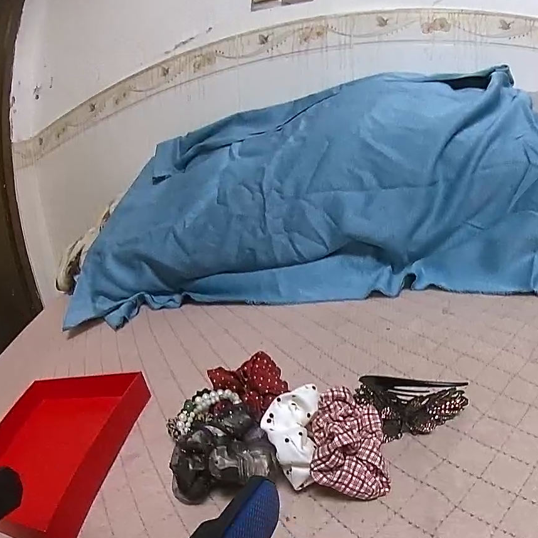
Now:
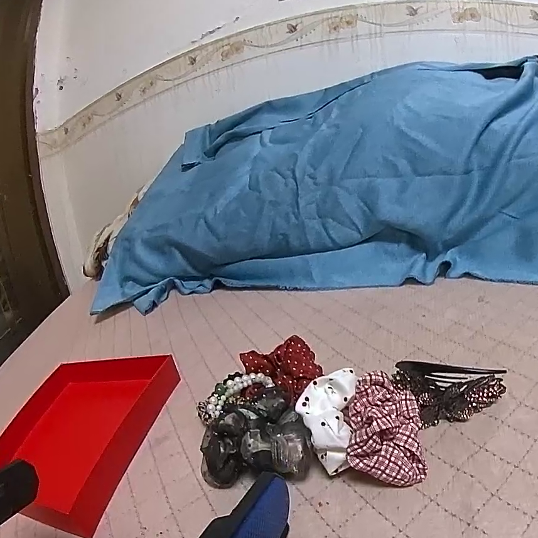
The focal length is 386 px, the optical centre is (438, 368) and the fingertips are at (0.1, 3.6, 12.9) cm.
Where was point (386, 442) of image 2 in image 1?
[349, 457]
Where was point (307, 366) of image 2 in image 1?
[273, 382]
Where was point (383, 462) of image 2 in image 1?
[346, 477]
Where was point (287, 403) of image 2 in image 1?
[253, 419]
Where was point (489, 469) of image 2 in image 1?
[452, 481]
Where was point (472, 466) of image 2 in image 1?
[435, 478]
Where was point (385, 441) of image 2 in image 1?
[348, 455]
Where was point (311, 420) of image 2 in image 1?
[276, 436]
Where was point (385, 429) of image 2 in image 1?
[347, 444]
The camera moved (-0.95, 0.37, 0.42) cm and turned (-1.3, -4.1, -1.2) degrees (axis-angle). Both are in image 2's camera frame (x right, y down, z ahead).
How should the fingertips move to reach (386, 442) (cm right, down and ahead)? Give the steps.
Match in image 1: (349, 457)
Lens distortion: too large to triangulate
Depth ≈ 26.6 cm
Right of the camera = (x - centre x) · depth / focal length = (386 - 438) · 26.6 / 386 = -3.6 cm
Down from the camera = (y - centre y) · depth / focal length = (442 - 368) · 26.6 / 386 = 5.1 cm
From the fingertips = (right, down, depth) - fingertips = (-3.6, 5.1, 26.6) - (0.1, 3.6, 12.9) = (-3.7, 1.5, 13.7) cm
Between the fingers? no
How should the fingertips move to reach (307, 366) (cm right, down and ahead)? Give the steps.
Match in image 1: (273, 382)
Lens distortion: too large to triangulate
Depth ≈ 35.9 cm
Right of the camera ≈ -12.7 cm
Down from the camera ≈ -0.1 cm
From the fingertips = (right, down, depth) - fingertips = (-12.7, -0.1, 35.9) - (0.1, 3.6, 12.9) = (-12.8, -3.7, 23.0) cm
Between the fingers? no
